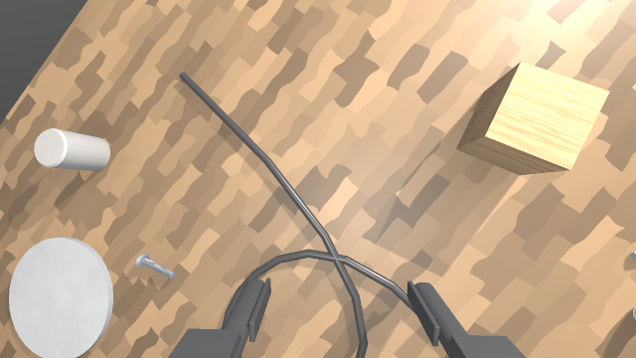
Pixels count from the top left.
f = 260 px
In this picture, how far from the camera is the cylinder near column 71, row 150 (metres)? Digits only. 0.183
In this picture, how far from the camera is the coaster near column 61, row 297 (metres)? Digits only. 0.210
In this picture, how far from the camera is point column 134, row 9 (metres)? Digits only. 0.216
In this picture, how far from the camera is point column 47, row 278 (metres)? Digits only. 0.213
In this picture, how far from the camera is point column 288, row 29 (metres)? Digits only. 0.193
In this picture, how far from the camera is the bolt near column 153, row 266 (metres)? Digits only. 0.195
